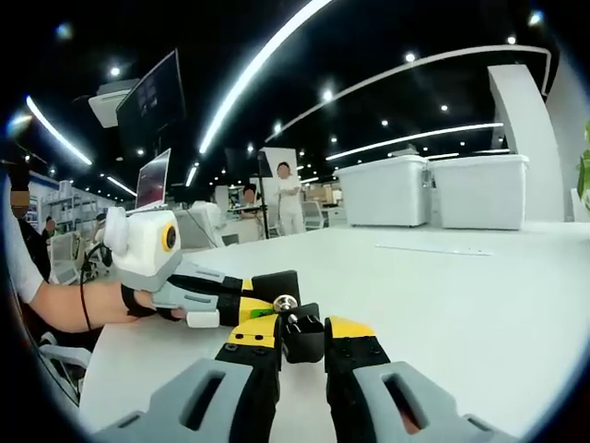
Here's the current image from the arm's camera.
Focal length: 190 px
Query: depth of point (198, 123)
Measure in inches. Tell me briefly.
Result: The estimated depth of point (198, 123) from the camera is 121.6 inches.
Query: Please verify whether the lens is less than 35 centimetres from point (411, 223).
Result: Nope
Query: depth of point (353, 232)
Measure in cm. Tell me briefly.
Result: From the lens, point (353, 232) is about 77.6 centimetres away.
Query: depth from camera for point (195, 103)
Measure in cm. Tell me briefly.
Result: Relative to the camera, point (195, 103) sits at a depth of 252.3 centimetres.
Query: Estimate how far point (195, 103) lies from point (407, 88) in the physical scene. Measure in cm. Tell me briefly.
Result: Point (195, 103) lies at a distance from point (407, 88) of about 373.7 centimetres.
